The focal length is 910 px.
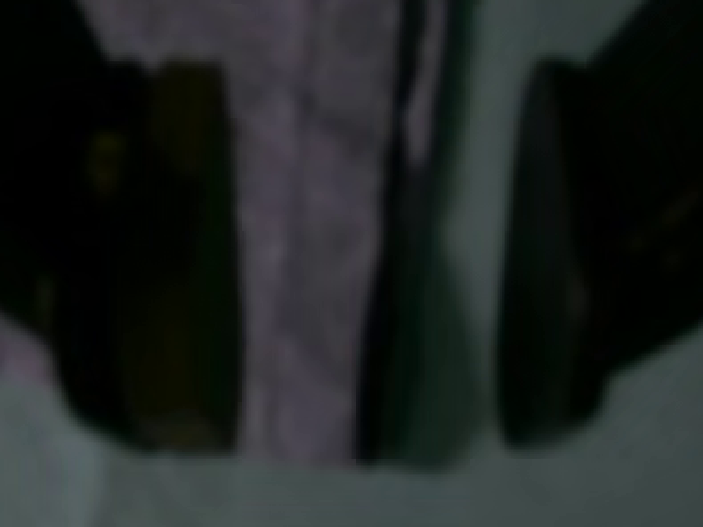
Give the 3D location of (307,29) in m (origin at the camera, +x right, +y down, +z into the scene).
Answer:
(-0.008, -0.042, 0.165)

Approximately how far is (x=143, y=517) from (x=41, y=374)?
1.42 inches

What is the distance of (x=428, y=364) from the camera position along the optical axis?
0.154 metres

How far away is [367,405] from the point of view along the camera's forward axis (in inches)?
6.21

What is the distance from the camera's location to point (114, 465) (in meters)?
0.176

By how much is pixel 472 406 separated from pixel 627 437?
0.082ft

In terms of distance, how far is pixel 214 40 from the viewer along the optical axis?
17.2 centimetres

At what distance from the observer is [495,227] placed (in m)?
0.152

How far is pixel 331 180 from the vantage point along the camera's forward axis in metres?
0.162

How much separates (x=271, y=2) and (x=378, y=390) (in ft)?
0.242

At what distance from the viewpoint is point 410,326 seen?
0.156m

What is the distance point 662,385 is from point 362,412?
0.050 metres

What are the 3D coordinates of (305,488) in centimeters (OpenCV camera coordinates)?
(-0.9, 4.1, 16.1)

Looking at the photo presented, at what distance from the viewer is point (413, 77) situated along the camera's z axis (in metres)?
0.157

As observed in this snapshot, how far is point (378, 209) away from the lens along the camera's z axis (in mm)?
159

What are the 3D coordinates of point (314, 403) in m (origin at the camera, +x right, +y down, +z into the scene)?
(-0.007, 0.026, 0.161)
